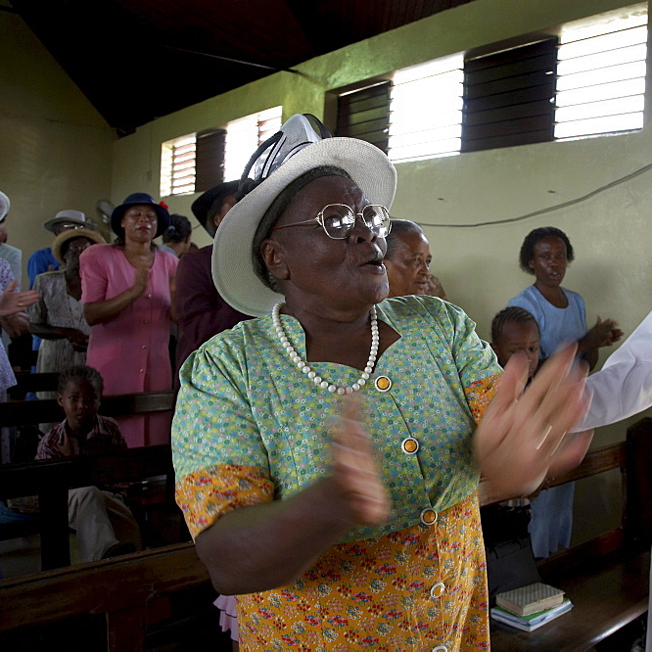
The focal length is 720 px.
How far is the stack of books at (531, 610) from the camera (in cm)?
253.7
